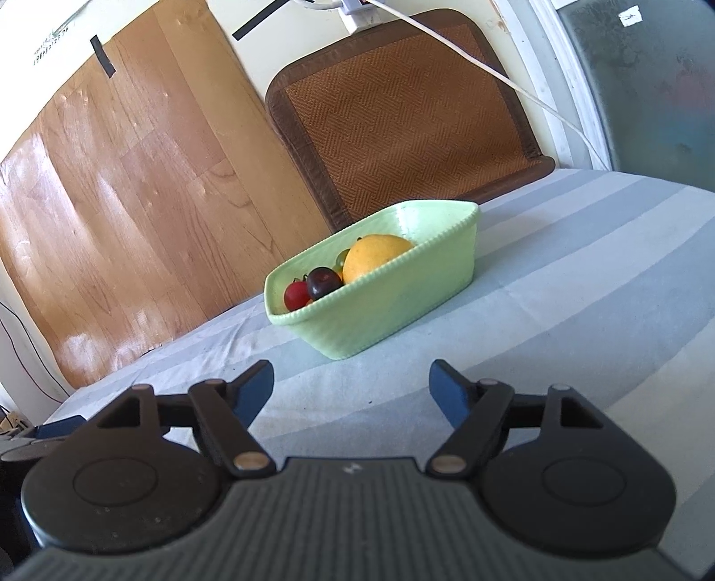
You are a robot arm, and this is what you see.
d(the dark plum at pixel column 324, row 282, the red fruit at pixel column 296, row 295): 1.9 inches
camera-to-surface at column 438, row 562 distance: 1.3 inches
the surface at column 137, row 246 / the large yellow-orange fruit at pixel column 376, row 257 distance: 19.6 inches
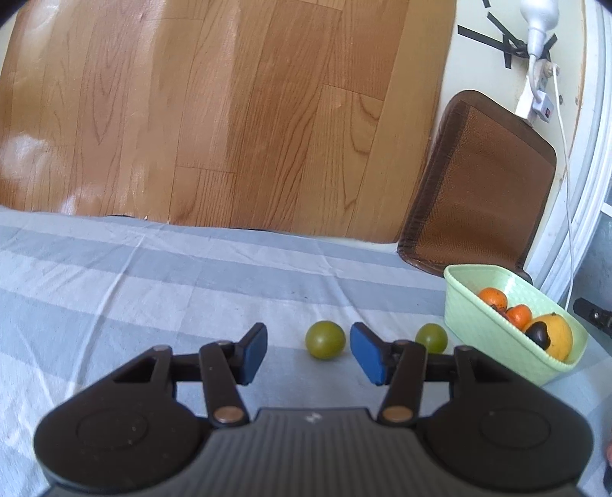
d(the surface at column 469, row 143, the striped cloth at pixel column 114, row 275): 19.5 inches
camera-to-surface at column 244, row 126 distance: 13.1 inches
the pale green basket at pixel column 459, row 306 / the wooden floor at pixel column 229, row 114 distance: 13.7 inches
